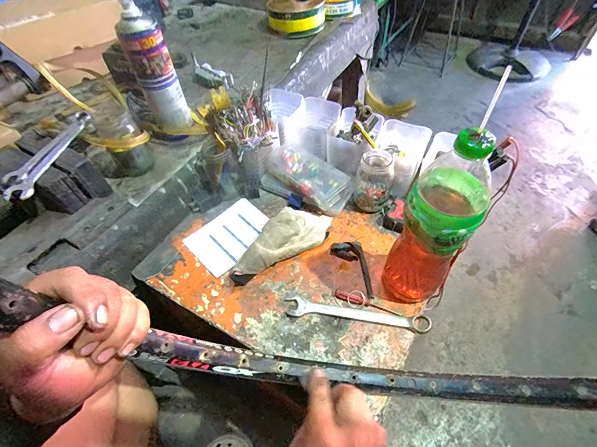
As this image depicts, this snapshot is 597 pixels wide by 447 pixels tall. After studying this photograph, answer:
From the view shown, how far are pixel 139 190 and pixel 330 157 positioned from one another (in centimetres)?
35.4

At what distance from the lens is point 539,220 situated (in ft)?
3.712

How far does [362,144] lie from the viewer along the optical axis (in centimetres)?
56.1

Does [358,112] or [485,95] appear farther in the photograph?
[485,95]

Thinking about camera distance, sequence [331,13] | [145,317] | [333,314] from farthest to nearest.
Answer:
1. [331,13]
2. [333,314]
3. [145,317]

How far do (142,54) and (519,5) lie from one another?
93.16 inches

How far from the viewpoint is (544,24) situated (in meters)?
1.753

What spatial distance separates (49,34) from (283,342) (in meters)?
0.804

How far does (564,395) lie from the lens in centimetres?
31.5

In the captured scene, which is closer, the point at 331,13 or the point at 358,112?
the point at 358,112

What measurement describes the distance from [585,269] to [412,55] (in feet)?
4.834

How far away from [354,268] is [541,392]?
0.862ft

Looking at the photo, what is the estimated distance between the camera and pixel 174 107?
1.863ft

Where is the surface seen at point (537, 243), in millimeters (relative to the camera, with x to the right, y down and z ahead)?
(816, 68, 1071)

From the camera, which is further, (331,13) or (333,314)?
(331,13)

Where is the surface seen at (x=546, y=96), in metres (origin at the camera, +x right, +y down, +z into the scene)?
(1.270, -0.650, 1.606)

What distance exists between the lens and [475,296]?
968 mm

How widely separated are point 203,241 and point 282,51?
0.599 meters

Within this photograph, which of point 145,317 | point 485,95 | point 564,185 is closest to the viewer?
point 145,317

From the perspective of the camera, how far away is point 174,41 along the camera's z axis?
0.913m

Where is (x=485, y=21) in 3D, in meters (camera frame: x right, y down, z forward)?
(1.183, -1.282, 1.987)

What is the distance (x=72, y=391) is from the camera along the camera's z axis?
24.5 centimetres

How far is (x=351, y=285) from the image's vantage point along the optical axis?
0.493 meters
